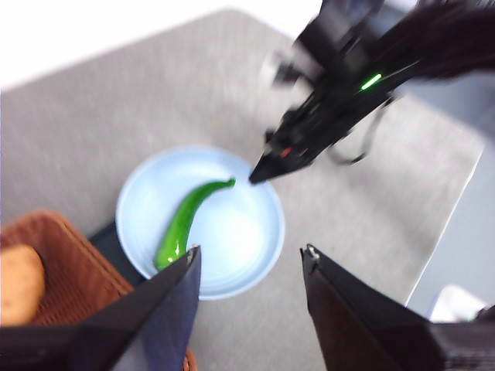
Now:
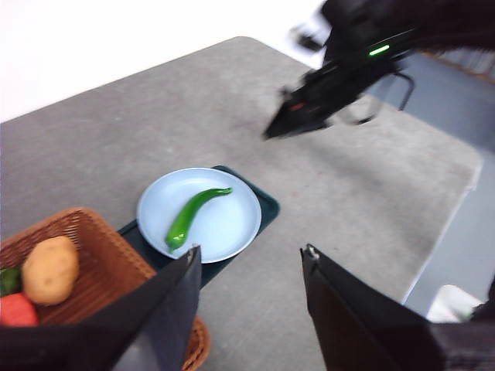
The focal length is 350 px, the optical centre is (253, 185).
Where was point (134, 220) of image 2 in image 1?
[111, 221]
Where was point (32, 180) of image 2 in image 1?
out of view
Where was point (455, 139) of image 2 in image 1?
[456, 124]
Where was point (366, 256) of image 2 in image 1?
[365, 257]
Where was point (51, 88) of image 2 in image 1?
[13, 67]
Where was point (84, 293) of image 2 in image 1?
[53, 310]
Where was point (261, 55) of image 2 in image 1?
[250, 28]
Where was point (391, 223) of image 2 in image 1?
[391, 219]
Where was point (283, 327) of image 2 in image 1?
[277, 341]
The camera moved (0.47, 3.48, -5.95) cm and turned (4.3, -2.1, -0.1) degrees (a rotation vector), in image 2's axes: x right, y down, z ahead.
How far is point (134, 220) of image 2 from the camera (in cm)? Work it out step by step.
Same point in image 1: (111, 221)
Lens distortion: small
With the camera's turn undone = (111, 221) rotated by (-4.3, 2.1, 0.1) degrees = (124, 247)
Parallax in y = 247 - 220 = 27 px
Pixels from centre = 247 - 185 = 62 px
Depth = (focal length * move down - pixels from centre * move ahead) / parallax = (350 * 3.48 - 62 * (-5.95)) / 27 = (1218 - (-368.9)) / 27 = 1586.9 / 27 = 58.8 cm
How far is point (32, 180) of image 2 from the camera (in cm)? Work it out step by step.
Same point in image 1: out of view, so can't triangulate
Depth ~ 61.6 cm
